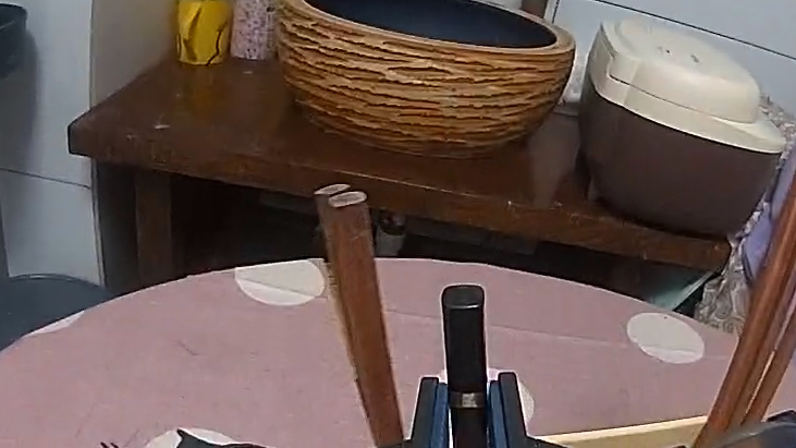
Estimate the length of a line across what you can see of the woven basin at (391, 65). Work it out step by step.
Real size ≈ 34.1 cm
Opposite edges: (278, 46), (559, 96)
Apparent size = √((559 - 278)² + (96 - 46)²) = 285 px
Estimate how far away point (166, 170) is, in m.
0.71
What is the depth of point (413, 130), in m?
0.74
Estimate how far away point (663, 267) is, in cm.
80.3
